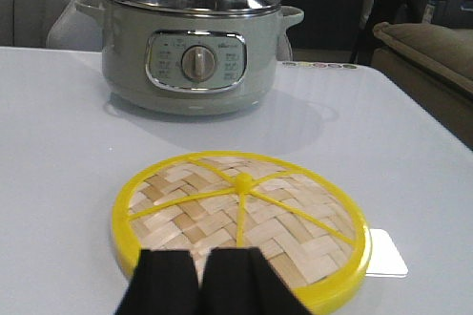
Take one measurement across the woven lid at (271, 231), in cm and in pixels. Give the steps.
Actual span: about 21.1 cm
Edge pixels: (117, 198), (369, 252)
Span in the image = sqrt((369 - 117)^2 + (252 - 198)^2) = 258 px
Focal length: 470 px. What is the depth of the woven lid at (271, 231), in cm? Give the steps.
Distance = focal length * actual span / span in the image = 470 * 21.1 / 258 = 38.4 cm
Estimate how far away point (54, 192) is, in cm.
44.6
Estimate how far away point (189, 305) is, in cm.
9.3
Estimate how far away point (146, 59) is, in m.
0.555
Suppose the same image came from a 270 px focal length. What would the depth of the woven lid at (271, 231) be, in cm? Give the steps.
Distance = focal length * actual span / span in the image = 270 * 21.1 / 258 = 22.1 cm
